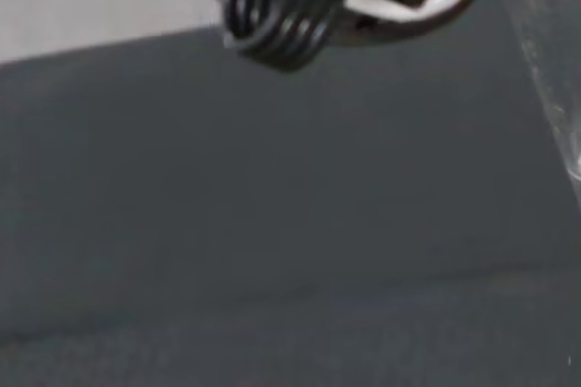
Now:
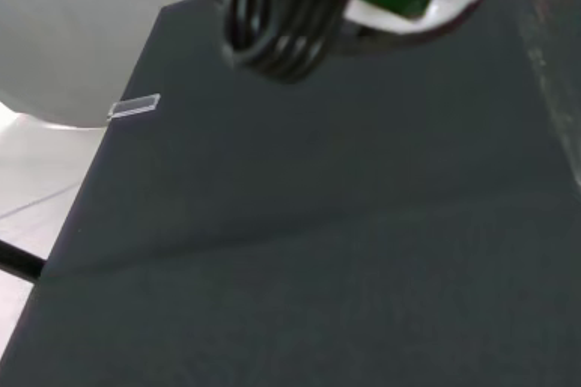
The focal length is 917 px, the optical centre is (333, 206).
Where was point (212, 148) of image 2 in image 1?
[2, 230]
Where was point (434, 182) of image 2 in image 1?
[239, 286]
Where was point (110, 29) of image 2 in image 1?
out of view
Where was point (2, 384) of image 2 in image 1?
out of view
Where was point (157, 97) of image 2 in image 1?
out of view
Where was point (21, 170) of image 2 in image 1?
out of view
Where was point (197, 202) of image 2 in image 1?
out of view
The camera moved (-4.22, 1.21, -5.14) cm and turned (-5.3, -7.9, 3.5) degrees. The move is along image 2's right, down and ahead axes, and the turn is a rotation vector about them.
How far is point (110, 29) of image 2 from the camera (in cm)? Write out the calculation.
In image 1: out of view, so can't triangulate
Depth ~ 176.0 cm
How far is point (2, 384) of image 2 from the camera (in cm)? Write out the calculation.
In image 1: out of view, so can't triangulate
Depth ~ 58.7 cm
